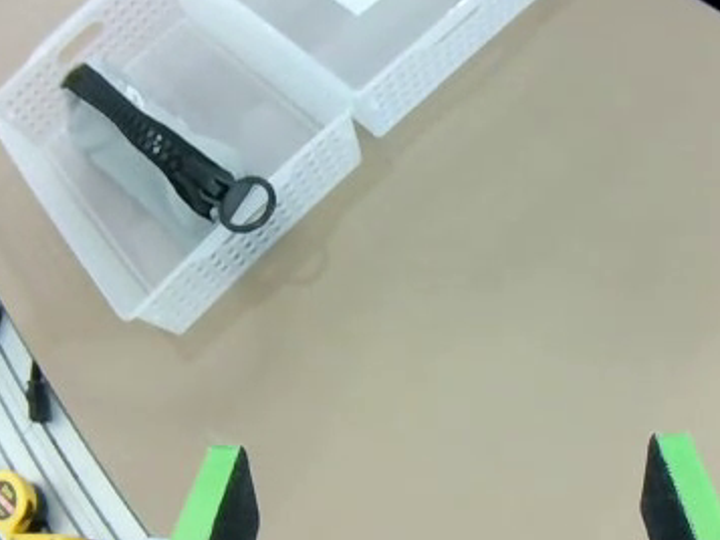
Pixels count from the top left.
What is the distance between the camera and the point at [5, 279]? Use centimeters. 61 cm
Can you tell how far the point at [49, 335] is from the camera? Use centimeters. 57 cm
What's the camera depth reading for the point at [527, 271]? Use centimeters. 49 cm
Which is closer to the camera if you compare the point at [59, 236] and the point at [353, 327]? the point at [353, 327]
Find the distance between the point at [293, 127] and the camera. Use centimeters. 58 cm
